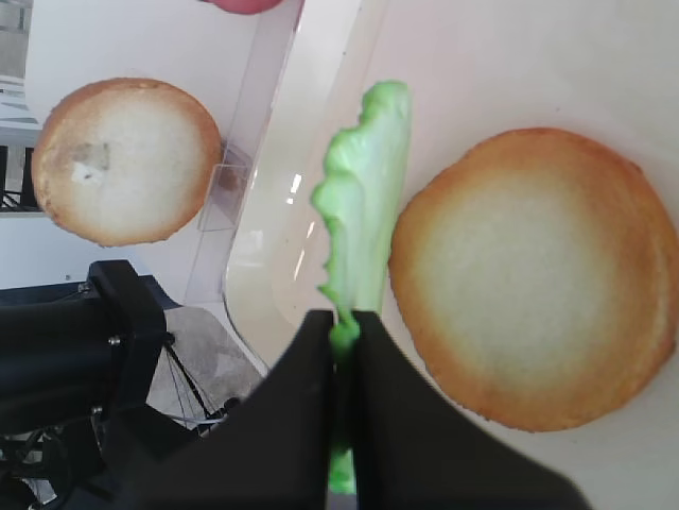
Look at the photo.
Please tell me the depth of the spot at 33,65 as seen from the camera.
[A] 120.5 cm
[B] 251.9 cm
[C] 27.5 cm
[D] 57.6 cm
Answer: [D] 57.6 cm
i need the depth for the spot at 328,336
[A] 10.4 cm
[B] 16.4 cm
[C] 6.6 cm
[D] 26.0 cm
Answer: [A] 10.4 cm
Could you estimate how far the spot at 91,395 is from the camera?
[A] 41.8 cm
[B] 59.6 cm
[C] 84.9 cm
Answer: [A] 41.8 cm
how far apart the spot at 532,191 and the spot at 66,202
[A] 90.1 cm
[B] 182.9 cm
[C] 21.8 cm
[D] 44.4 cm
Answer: [C] 21.8 cm
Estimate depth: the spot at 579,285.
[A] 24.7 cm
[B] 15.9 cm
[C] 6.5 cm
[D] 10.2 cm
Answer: [B] 15.9 cm
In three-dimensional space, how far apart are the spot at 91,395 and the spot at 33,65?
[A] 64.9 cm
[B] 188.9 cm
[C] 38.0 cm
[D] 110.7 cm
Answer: [C] 38.0 cm
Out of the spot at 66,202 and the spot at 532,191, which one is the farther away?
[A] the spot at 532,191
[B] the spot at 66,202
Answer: [B] the spot at 66,202
